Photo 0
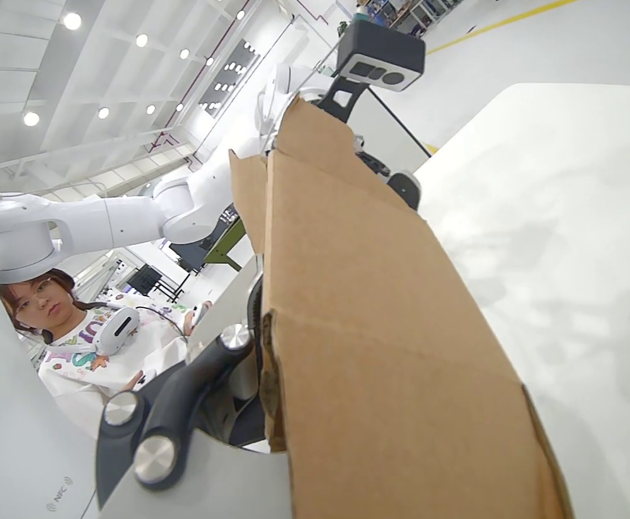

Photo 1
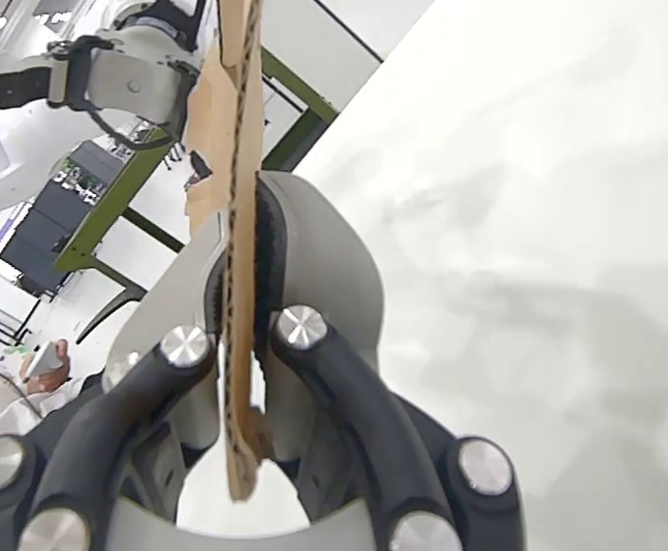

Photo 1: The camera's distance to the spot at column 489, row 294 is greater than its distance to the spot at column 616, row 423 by 0.3 feet.
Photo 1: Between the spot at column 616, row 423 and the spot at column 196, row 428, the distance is 0.7 feet.
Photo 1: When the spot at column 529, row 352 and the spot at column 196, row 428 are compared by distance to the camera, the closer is the spot at column 196, row 428.
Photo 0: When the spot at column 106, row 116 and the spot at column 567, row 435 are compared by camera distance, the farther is the spot at column 106, row 116.
